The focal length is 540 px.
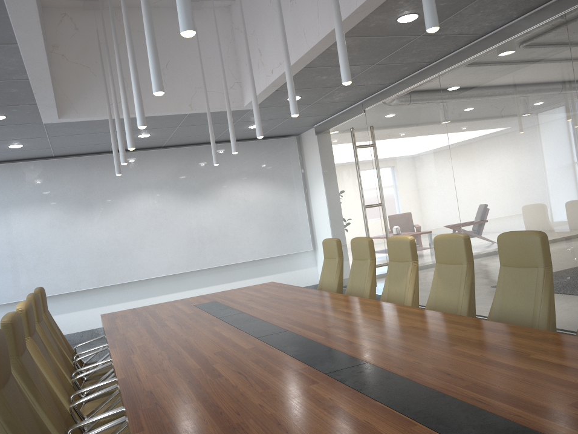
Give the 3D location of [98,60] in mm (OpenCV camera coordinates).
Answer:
(-2612, -2151, 7344)

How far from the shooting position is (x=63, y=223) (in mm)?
9832

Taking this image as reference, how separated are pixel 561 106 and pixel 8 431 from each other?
5.50m

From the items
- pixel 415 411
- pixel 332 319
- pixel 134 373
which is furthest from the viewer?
pixel 332 319

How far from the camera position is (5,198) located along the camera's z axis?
31.2 feet

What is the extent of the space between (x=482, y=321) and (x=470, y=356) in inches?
29.8

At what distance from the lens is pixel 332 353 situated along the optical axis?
3.27 m

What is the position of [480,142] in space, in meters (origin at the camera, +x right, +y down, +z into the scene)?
(2.36, -0.91, 6.62)

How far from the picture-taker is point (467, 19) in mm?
5562

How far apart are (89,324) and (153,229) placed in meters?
2.14

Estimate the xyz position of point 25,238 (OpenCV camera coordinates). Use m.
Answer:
(-4.75, 0.39, 9.59)

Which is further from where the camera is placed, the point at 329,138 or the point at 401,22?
the point at 329,138

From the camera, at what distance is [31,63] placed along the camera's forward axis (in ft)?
16.0

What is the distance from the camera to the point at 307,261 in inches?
463

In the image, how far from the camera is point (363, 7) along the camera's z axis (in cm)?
477

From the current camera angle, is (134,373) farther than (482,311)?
No

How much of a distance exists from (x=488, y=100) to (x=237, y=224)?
19.5 ft

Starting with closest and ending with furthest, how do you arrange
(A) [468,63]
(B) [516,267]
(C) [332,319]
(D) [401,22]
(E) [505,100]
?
(B) [516,267] → (C) [332,319] → (D) [401,22] → (E) [505,100] → (A) [468,63]

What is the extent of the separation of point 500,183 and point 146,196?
6616mm

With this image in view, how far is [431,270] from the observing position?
7.91m

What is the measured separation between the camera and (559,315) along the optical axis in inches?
231

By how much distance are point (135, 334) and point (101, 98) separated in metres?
3.81

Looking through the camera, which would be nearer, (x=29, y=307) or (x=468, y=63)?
(x=29, y=307)
